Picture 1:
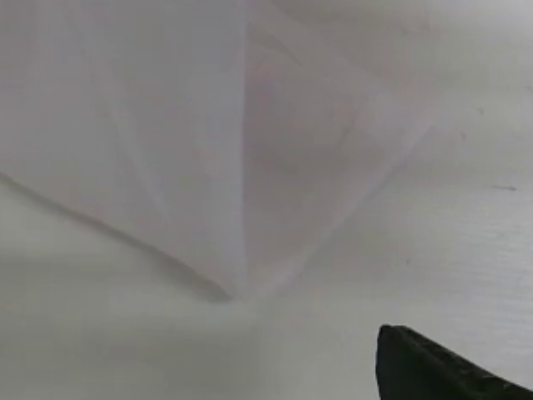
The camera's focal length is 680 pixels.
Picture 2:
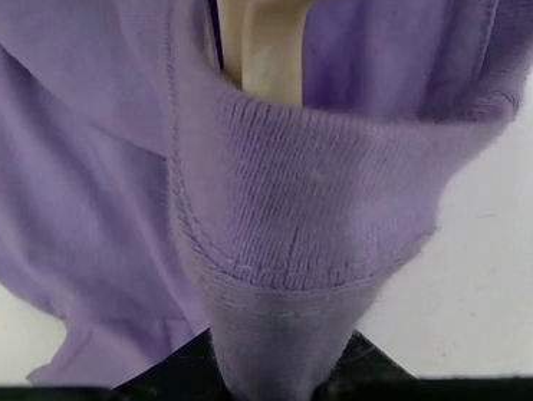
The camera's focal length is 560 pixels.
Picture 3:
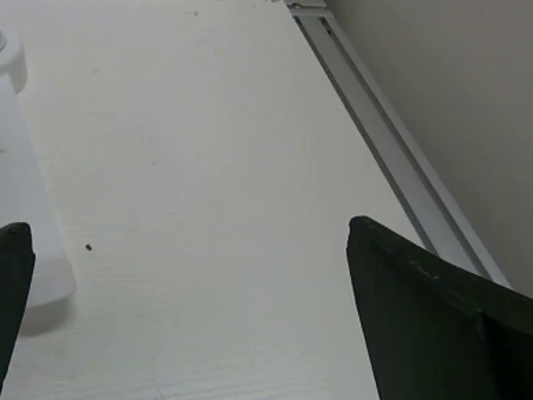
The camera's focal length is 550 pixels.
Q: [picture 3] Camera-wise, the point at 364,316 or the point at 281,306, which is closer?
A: The point at 364,316.
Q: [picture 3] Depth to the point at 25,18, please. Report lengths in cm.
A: 38.8 centimetres.
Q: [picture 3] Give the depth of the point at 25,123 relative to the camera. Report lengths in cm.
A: 30.3 centimetres.
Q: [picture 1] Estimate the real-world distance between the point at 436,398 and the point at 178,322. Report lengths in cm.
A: 12.9 centimetres.
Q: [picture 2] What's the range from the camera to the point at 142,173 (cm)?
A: 21.5 centimetres.
